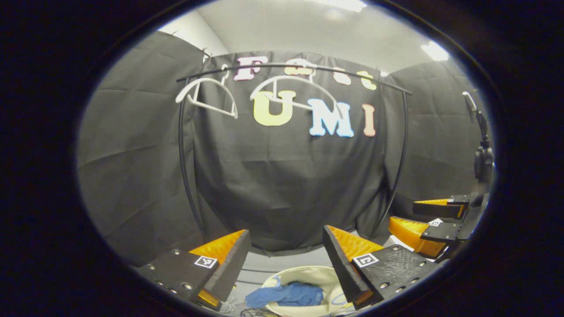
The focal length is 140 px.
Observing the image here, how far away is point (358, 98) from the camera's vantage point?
85.8 centimetres

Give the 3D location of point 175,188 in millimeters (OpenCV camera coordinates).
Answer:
(-725, 218, 738)

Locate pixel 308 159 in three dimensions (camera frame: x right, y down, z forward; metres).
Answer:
(0.162, -0.009, 0.860)

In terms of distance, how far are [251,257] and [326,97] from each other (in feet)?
5.051

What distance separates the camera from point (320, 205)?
2.886 feet

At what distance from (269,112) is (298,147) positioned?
34.2cm

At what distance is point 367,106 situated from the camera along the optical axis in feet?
2.788

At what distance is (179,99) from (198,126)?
0.845 meters

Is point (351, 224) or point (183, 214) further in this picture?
point (351, 224)

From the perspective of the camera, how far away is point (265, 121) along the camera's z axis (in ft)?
2.962

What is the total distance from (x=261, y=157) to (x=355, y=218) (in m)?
0.949

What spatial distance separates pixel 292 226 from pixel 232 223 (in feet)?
1.431

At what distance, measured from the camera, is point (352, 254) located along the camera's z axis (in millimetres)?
77

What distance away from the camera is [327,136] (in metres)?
0.875

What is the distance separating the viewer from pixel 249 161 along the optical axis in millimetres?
873

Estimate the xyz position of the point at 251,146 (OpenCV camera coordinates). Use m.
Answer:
(-0.193, -0.102, 0.878)

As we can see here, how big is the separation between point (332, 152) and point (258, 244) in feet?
3.132

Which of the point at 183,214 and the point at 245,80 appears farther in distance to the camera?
the point at 245,80

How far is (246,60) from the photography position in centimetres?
92.6

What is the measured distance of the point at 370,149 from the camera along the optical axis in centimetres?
88.7
